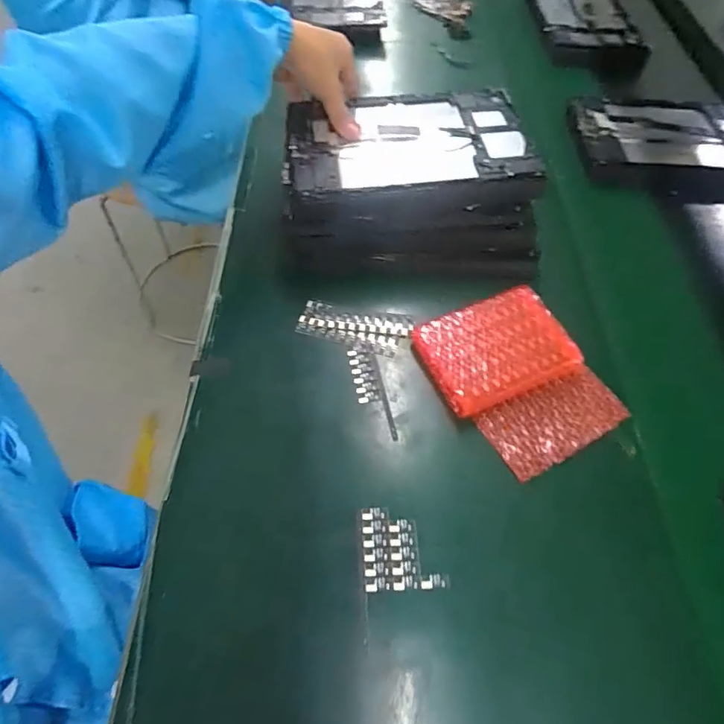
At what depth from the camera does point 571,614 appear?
41.7 cm

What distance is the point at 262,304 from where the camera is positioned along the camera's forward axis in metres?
0.50

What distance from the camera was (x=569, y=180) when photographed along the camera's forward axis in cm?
62.6

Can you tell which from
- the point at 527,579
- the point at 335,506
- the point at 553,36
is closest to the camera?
the point at 335,506

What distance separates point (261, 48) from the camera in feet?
1.34

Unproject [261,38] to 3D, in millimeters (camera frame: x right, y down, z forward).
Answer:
(-82, -262, 403)

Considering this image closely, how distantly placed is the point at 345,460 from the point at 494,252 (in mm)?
261

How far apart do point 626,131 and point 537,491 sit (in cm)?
47.6

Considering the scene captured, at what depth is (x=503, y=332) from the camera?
446mm

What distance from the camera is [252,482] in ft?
1.32

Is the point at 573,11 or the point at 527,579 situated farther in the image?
the point at 573,11

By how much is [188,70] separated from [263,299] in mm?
203

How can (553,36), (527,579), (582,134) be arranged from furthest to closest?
(553,36) → (582,134) → (527,579)

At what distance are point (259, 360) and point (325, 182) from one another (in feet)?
0.57

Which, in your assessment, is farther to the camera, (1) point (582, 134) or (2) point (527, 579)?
(1) point (582, 134)

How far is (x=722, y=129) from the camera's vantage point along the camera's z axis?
2.119 feet

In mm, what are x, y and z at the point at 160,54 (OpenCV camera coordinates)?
(-153, -234, 379)

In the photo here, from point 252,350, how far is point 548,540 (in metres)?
0.32

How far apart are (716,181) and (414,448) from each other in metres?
0.51

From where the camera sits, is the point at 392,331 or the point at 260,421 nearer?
the point at 260,421

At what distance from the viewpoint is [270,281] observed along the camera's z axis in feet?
1.69

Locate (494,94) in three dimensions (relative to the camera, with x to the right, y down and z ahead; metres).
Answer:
(0.142, -0.286, 0.532)

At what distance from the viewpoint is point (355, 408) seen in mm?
433
